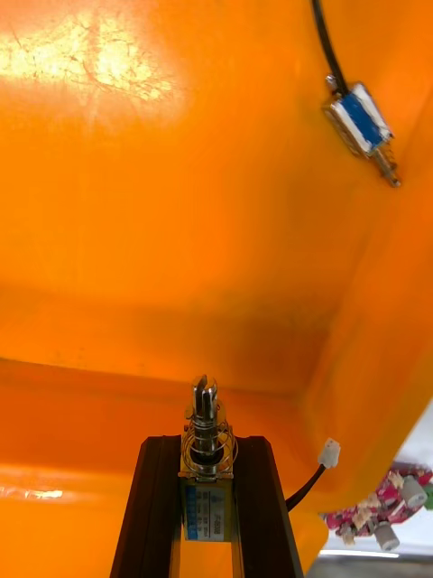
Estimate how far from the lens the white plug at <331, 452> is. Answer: ~0.191 m
